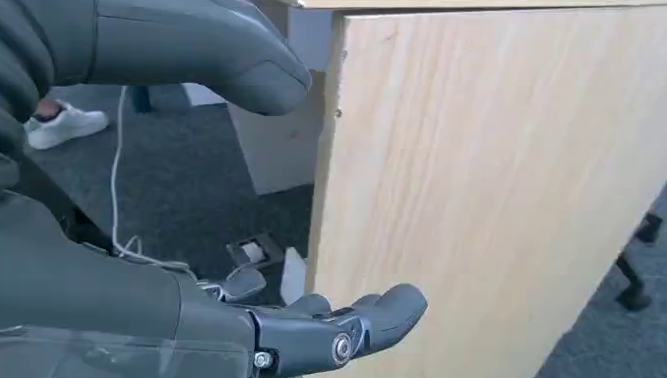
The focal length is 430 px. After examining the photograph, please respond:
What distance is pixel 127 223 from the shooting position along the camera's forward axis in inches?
41.76

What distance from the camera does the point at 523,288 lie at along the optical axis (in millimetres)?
562

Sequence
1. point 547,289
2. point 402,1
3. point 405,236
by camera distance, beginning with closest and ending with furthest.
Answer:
point 402,1 < point 405,236 < point 547,289

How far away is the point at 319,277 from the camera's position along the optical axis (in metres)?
0.32

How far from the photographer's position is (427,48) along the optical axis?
0.26 metres

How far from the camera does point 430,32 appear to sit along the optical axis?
24.9 cm

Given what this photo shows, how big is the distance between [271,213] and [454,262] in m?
0.85

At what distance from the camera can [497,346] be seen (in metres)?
0.64

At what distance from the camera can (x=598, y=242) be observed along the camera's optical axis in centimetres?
61.5

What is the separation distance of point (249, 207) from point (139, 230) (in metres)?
0.31

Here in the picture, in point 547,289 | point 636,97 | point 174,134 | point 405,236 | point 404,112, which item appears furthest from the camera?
point 174,134

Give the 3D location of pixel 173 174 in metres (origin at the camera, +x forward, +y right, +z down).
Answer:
(1.294, -0.497, -0.045)

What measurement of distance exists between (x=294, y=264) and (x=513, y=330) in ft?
1.41

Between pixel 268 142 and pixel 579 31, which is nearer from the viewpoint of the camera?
pixel 579 31

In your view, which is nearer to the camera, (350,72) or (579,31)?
(350,72)

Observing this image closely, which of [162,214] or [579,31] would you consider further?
[162,214]

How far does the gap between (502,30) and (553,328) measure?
63.0cm

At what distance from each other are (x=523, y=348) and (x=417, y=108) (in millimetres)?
598

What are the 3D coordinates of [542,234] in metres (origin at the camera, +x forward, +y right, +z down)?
(0.498, 0.238, 0.052)

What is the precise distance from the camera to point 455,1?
0.24 metres

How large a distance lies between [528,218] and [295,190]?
0.95 m

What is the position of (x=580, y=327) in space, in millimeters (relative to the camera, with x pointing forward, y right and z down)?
(1019, 575, 322)

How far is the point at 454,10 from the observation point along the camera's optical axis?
255 mm
